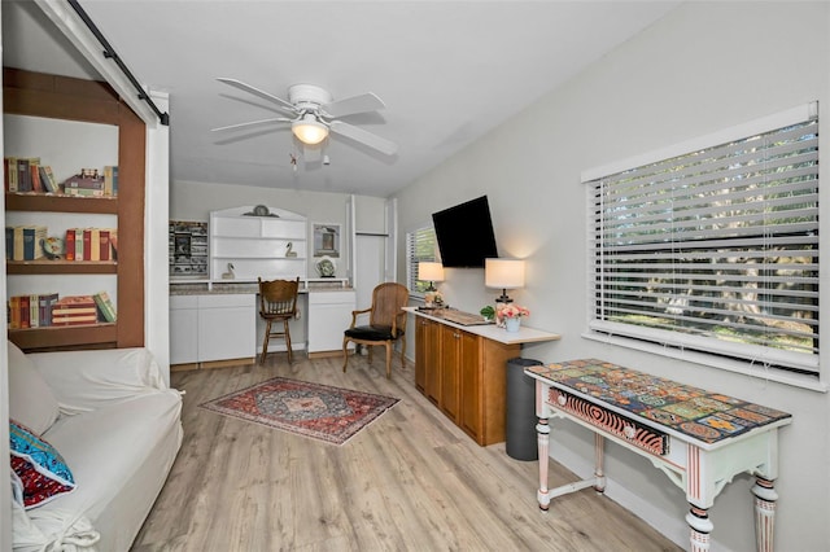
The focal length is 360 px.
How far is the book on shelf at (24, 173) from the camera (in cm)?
223.8
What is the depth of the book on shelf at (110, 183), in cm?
245.3
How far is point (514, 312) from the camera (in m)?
2.652
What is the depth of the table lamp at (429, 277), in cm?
410.2
